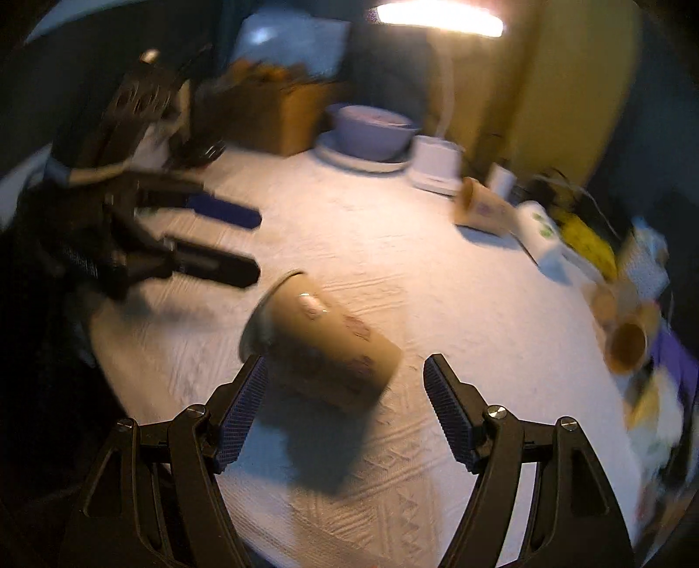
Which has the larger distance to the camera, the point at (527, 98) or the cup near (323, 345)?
The point at (527, 98).
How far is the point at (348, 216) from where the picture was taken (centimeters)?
~32.9cm.
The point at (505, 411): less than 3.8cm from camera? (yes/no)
No.
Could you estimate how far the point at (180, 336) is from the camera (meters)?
~0.188m.
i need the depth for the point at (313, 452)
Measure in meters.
~0.150m.
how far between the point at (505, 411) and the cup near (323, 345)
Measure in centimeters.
~9.3cm.
